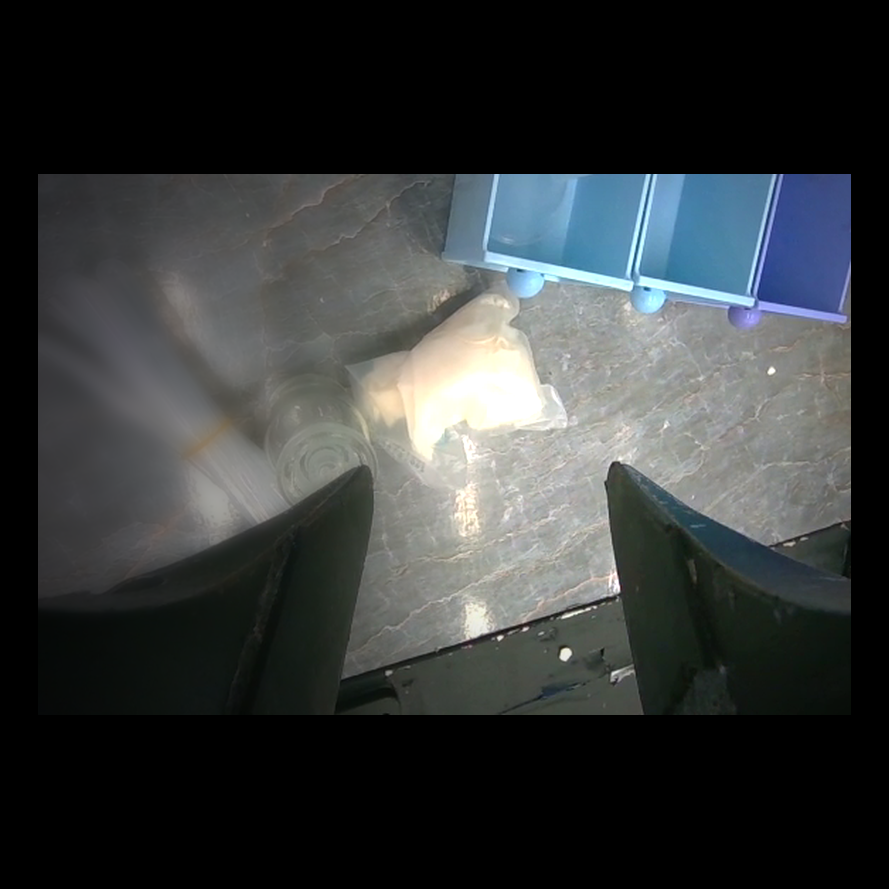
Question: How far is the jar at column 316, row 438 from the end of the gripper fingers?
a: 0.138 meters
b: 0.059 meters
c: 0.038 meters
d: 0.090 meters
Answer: d

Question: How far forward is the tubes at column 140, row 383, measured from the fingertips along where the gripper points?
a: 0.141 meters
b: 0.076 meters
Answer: b

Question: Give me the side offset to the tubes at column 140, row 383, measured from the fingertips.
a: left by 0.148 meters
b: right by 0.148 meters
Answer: a

